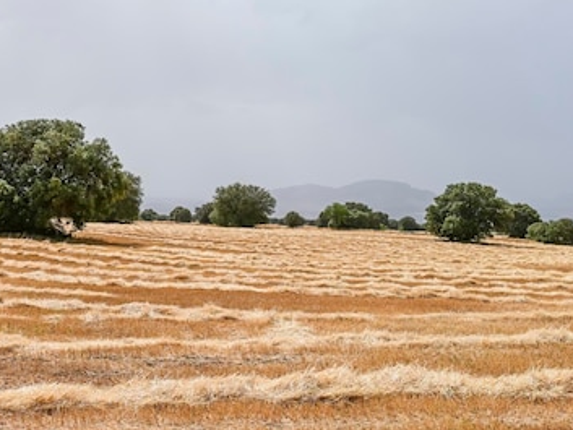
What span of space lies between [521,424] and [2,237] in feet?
152

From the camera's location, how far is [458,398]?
9.21 meters

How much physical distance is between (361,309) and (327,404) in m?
12.1

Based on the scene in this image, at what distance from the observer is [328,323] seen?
16.5 m

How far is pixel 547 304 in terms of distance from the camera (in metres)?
23.2

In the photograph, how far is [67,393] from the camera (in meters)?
8.82

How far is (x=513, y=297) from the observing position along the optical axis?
25506mm

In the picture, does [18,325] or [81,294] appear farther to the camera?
[81,294]

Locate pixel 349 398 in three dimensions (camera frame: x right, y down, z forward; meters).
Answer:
(0.90, 2.59, 9.27)

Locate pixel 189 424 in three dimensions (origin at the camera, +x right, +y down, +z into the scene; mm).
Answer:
(-1161, 2503, 7950)

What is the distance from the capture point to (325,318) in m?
17.5

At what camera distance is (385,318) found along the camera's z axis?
1763 cm

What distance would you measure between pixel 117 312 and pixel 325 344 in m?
7.29

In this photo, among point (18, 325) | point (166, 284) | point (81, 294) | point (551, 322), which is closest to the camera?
point (18, 325)

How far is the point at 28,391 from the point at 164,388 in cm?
175

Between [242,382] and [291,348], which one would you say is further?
[291,348]

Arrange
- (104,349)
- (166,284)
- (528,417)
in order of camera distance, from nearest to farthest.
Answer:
(528,417) → (104,349) → (166,284)

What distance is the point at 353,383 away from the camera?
9.60 metres

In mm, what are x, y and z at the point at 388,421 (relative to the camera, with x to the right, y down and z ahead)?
(1296, 2590, 8258)

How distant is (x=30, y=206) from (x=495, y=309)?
3894cm

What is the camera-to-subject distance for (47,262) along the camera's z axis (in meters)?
34.1

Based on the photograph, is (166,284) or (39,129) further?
(39,129)

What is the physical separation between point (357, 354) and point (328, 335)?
239 centimetres
